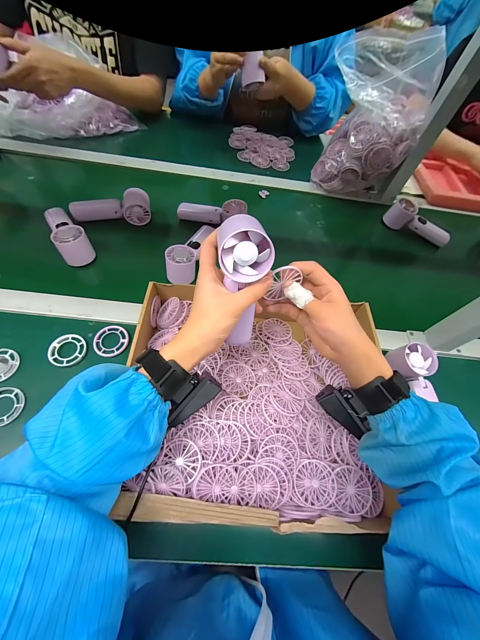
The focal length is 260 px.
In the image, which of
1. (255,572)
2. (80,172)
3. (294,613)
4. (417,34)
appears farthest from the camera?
(80,172)

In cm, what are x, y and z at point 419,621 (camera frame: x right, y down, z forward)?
(14.6, 24.6, 20.9)

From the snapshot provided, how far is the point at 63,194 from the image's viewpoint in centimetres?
87.5

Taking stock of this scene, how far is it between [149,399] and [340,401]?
21.5 centimetres

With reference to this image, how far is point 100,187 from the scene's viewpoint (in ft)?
2.841

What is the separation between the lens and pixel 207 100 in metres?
0.728

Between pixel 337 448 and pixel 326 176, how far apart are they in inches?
25.08

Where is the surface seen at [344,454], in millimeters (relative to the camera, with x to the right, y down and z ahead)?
(139, 178, 340)

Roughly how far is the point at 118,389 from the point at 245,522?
19.0cm

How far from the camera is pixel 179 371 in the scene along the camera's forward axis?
0.881 feet

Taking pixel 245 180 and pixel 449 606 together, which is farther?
pixel 245 180

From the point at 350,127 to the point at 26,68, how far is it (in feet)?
2.334

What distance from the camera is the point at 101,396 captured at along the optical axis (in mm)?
227

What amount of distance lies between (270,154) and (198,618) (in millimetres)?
908

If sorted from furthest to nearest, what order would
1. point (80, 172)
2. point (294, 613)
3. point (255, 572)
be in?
point (80, 172) > point (255, 572) > point (294, 613)

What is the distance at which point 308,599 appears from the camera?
25.9 cm

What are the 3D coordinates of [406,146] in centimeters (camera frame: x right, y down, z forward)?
(36.5, -38.1, 56.2)

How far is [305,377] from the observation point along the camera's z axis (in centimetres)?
39.5

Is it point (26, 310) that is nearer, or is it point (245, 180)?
point (26, 310)

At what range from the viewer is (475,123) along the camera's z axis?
81.0 centimetres

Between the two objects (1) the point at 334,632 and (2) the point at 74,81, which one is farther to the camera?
(2) the point at 74,81

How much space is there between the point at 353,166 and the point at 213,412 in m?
0.644

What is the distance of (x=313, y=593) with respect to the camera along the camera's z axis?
267 millimetres
